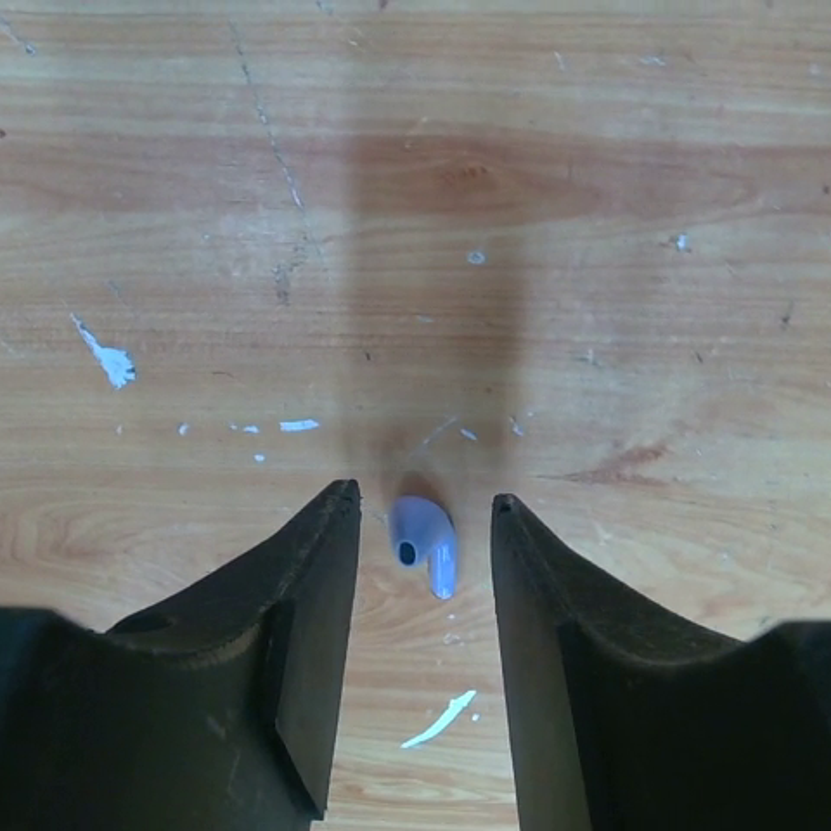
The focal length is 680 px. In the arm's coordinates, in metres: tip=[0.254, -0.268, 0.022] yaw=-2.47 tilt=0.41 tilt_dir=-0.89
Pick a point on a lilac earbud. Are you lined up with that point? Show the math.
Lilac earbud: at (421, 528)
Where the gripper would land: (419, 490)
Gap right in the picture ≈ 0.001 m
Gap up in the picture ≈ -0.006 m
Picture right, in the arm's axes = (cos(yaw), sin(yaw)) = (cos(-2.47), sin(-2.47)) = (-0.783, -0.622)
Picture up, in the arm's axes = (-sin(yaw), cos(yaw)) = (0.622, -0.783)
Move = gap right · picture right + gap up · picture up = 0.001 · (-0.783, -0.622) + (-0.006) · (0.622, -0.783) = (-0.005, 0.004) m
New position = tip + move = (0.254, -0.268) + (-0.005, 0.004) = (0.249, -0.264) m
Length of the move = √((-0.005)² + 0.004²) = 0.006 m
Lined up (within 0.02 m)? 0.006 < 0.02, so yes
